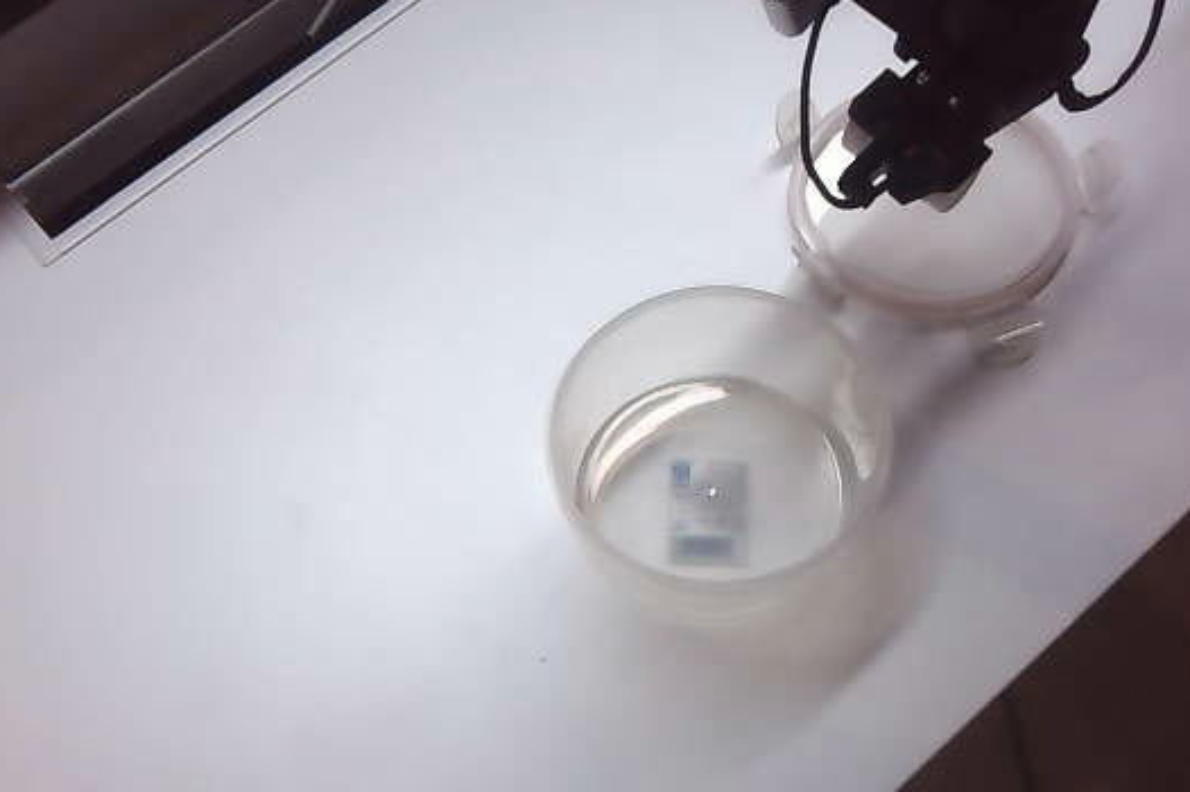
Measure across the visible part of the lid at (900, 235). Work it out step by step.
Actual size ≈ 15.5 cm
Edges: (800, 255), (1078, 201)
Apparent size = √((1078 - 800)² + (255 - 201)²) = 283 px
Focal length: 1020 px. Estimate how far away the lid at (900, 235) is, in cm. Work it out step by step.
Distance = focal length × actual size / apparent size = 1020 × 15.5 / 283 = 55.9 cm
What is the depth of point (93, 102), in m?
0.670
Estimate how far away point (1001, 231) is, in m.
0.570
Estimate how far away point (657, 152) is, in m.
0.614
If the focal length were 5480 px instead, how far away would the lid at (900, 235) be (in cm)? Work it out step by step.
Distance = focal length × actual size / apparent size = 5480 × 15.5 / 283 = 300.1 cm
